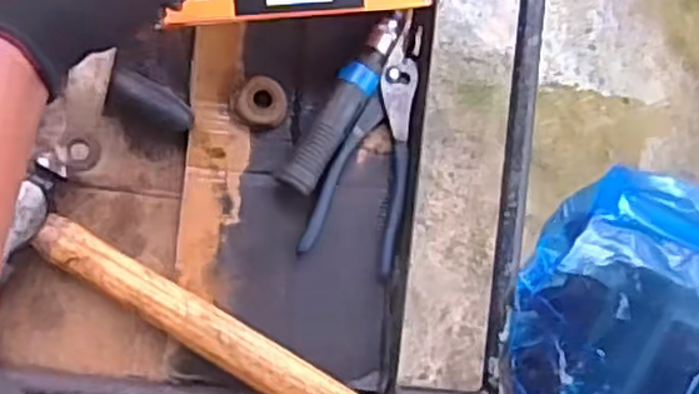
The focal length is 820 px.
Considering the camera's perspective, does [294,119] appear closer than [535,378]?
No

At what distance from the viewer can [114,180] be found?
63.2 cm

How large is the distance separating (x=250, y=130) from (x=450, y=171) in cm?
89.3

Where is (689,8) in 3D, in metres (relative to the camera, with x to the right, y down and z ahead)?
(0.651, -0.362, 1.567)

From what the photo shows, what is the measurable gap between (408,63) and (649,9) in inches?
42.01

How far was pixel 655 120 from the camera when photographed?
5.143ft

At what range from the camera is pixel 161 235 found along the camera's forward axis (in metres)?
0.634

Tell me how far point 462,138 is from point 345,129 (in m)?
0.904

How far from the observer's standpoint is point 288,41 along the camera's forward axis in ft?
2.157

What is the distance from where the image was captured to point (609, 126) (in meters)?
1.561

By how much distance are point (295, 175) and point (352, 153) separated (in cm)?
5.5

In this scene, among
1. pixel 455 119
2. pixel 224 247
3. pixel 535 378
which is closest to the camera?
pixel 535 378

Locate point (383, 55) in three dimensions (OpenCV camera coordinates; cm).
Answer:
(2.7, -11.2, 64.5)

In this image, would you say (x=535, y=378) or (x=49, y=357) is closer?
(x=535, y=378)

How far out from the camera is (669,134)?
1.569 meters

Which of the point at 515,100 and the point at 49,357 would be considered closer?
the point at 49,357

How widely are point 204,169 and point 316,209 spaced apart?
9.3 centimetres

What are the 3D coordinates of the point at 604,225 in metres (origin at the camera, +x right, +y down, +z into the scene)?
(0.125, 0.014, 0.403)

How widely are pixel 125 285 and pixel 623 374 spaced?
0.351m

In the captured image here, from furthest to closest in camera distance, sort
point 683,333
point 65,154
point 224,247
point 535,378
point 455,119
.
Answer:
point 455,119, point 224,247, point 65,154, point 535,378, point 683,333

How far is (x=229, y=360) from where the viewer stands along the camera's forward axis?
1.927 feet

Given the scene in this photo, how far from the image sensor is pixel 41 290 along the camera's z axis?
0.620 metres

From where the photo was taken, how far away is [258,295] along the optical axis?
25.16 inches
